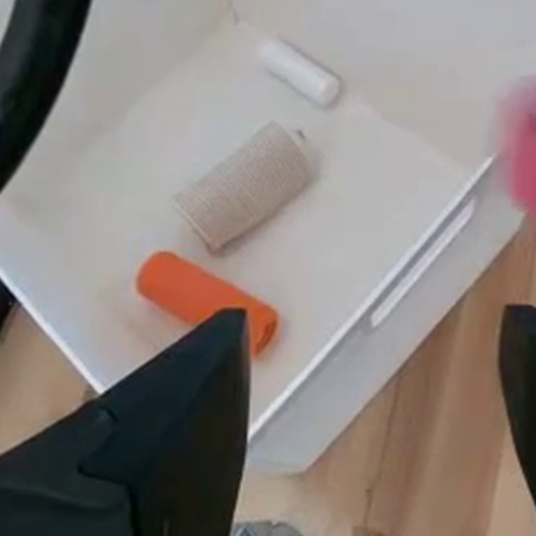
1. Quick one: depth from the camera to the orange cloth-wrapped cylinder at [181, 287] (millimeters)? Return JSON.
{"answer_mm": 553}
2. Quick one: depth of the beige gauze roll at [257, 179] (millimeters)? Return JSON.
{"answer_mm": 573}
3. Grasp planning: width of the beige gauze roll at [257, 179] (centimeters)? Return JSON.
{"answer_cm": 6}
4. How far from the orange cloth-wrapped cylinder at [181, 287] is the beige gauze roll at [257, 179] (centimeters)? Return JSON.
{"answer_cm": 10}
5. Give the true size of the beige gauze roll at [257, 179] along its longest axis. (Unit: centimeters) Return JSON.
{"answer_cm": 11}
